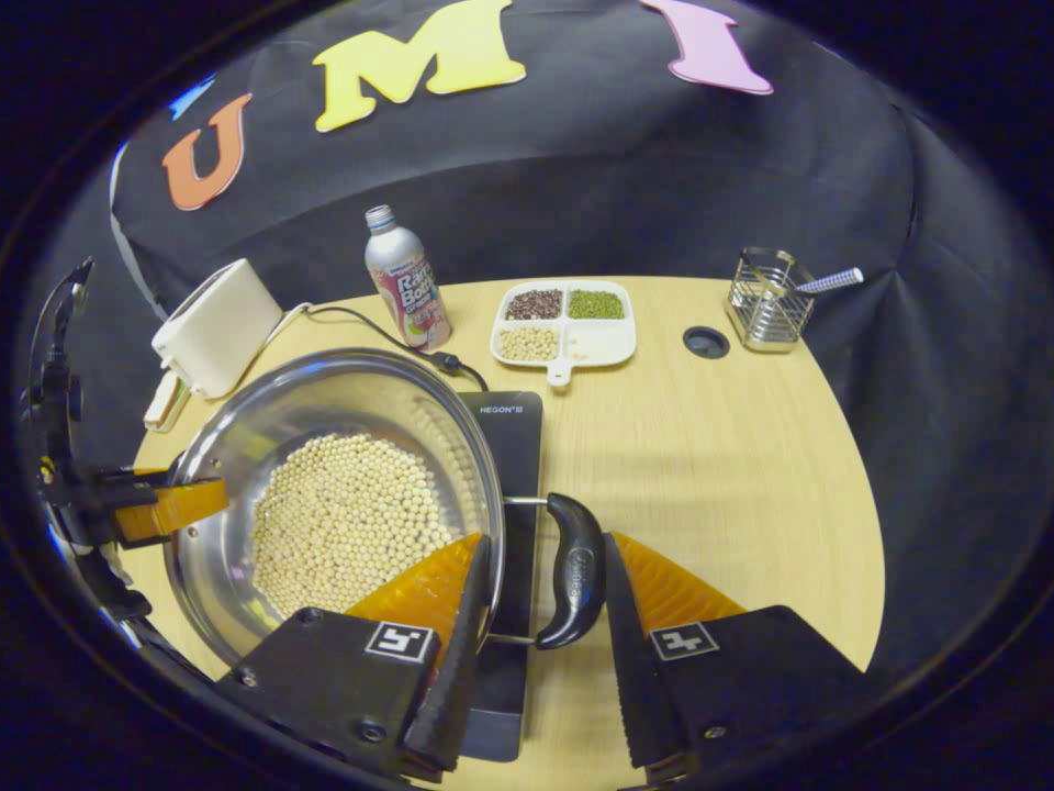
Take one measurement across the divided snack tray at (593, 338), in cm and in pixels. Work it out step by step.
Physical size: about 16.2 cm
Edges: (492, 333), (635, 333)
Size in pixels = 635 - 492 = 143 px
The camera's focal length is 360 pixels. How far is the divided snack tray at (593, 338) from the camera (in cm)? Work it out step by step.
Depth = focal length * physical size / size in pixels = 360 * 16.2 / 143 = 40.8 cm
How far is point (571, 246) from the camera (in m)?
0.553
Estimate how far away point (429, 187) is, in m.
0.462
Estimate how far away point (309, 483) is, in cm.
21.9
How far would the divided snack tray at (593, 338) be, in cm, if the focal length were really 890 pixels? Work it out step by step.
Depth = focal length * physical size / size in pixels = 890 * 16.2 / 143 = 100.8 cm
